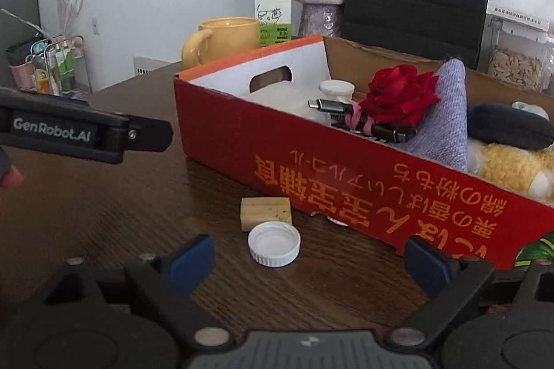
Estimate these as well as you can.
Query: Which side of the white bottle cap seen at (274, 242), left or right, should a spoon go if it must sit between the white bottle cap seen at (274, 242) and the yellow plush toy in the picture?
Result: Right
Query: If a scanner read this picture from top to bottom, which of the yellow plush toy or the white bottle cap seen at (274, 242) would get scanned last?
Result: The white bottle cap
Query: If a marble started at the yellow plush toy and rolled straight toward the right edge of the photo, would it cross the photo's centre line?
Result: No
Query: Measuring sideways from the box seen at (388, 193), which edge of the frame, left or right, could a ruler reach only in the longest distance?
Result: Left
